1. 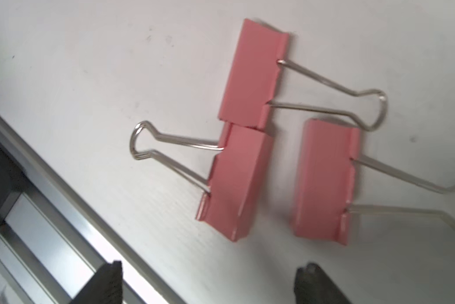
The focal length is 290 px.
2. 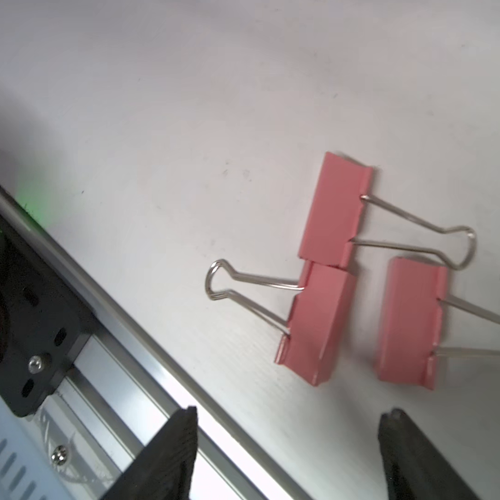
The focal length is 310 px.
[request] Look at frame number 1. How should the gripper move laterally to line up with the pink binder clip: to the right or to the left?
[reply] right
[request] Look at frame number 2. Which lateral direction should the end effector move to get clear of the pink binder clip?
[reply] left
